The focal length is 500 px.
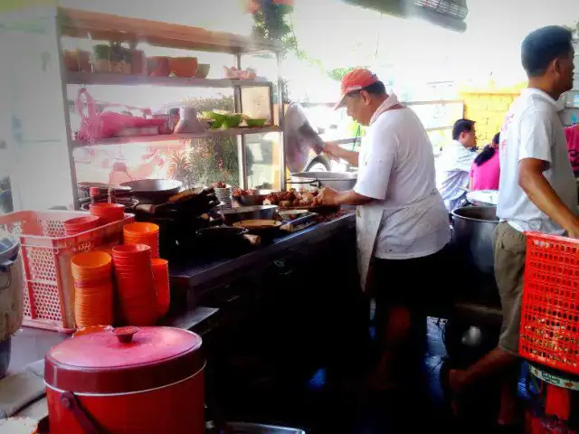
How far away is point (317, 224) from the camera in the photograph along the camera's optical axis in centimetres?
313

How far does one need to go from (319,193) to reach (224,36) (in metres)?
1.17

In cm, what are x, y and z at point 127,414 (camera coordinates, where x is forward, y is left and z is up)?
(113, 37, -45)

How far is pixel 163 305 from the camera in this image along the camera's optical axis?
6.17 feet

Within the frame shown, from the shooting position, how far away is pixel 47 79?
7.59 ft

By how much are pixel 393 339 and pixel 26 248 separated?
84.9 inches

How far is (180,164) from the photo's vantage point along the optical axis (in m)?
4.78

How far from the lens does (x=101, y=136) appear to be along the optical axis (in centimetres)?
248

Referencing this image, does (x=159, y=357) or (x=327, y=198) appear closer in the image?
(x=159, y=357)

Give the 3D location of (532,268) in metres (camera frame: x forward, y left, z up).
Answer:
(1.93, -0.93, -0.20)

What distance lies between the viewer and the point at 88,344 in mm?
1229

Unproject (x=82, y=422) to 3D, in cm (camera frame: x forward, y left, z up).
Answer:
(110, 46, -45)

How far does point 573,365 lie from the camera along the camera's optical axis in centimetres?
188

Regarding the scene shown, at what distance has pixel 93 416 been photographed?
112 cm

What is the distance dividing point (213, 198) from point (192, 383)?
1.43 m

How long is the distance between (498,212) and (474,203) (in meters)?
0.98

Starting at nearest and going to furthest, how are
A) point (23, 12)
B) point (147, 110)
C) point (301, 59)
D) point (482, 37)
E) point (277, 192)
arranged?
point (23, 12), point (147, 110), point (277, 192), point (301, 59), point (482, 37)

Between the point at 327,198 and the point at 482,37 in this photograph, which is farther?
the point at 482,37

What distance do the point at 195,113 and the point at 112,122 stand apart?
0.59 m

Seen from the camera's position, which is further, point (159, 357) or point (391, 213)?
point (391, 213)

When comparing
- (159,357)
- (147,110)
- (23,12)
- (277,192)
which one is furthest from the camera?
(277,192)

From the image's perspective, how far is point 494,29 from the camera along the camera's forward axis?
9406mm

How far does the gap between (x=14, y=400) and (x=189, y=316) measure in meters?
0.70
